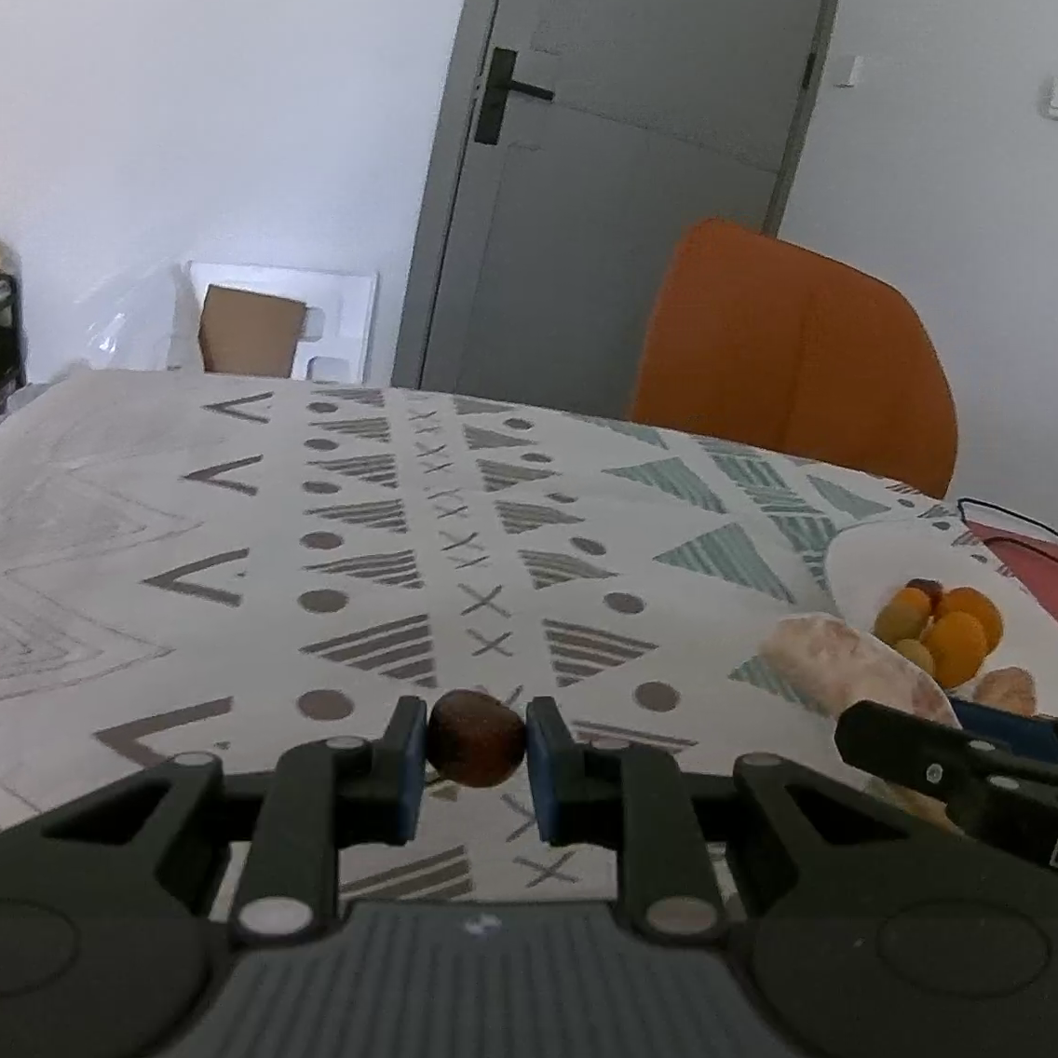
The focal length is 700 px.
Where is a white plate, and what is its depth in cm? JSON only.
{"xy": [872, 560], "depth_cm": 33.9}
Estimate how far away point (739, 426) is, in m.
0.735
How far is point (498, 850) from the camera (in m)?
0.195
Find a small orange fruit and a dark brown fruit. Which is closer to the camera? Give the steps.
Small orange fruit: at (955, 640), depth ≈ 27.8 cm
Dark brown fruit: at (474, 736), depth ≈ 13.5 cm
Depths: 13.5 < 27.8
Answer: dark brown fruit
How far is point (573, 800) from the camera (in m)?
0.097
